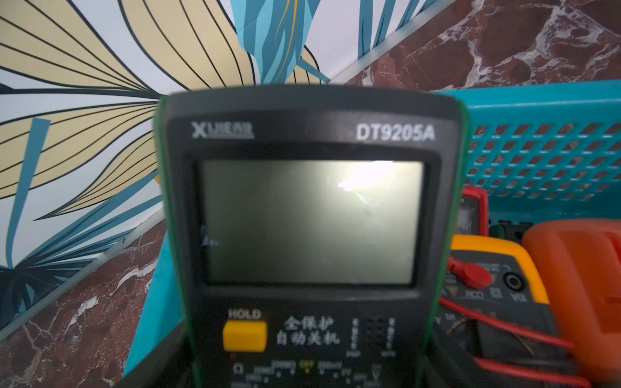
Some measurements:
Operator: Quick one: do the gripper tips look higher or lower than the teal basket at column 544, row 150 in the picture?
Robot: Lower.
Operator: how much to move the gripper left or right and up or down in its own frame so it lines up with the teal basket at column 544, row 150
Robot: 16.0 centimetres right and 4.5 centimetres up.
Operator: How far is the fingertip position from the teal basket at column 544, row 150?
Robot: 18.6 centimetres.
